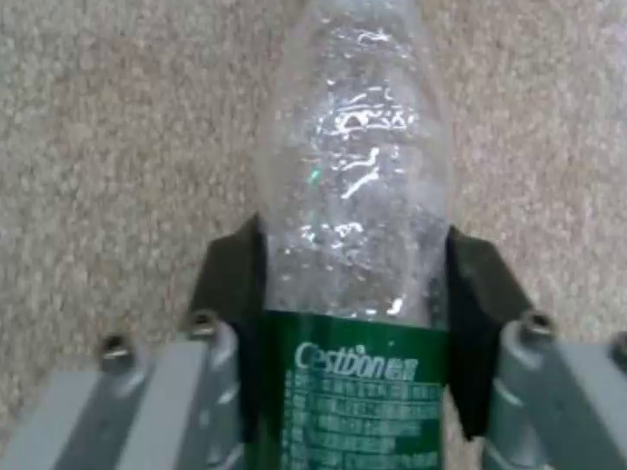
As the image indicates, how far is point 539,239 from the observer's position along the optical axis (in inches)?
6.87

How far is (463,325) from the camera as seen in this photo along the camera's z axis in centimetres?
10.1

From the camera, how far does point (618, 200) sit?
0.187 metres

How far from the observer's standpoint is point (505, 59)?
16.9cm

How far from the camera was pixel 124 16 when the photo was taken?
12.7 centimetres

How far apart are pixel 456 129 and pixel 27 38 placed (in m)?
0.143

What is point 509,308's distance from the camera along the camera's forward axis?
3.62 inches

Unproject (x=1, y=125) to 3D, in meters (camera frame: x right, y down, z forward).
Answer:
(-0.087, -0.023, 0.117)

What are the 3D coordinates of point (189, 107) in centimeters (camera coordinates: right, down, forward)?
(-3.9, -3.0, 13.2)

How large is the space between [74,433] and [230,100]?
9.1 centimetres

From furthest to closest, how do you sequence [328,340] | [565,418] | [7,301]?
[7,301]
[328,340]
[565,418]

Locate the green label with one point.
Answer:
(358, 415)

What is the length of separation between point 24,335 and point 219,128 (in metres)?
0.072

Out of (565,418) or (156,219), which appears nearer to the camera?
(565,418)

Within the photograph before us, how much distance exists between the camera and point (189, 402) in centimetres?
6.7

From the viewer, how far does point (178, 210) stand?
0.131 metres

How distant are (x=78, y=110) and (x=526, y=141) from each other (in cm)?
16.3

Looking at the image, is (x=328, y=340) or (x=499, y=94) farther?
(x=499, y=94)
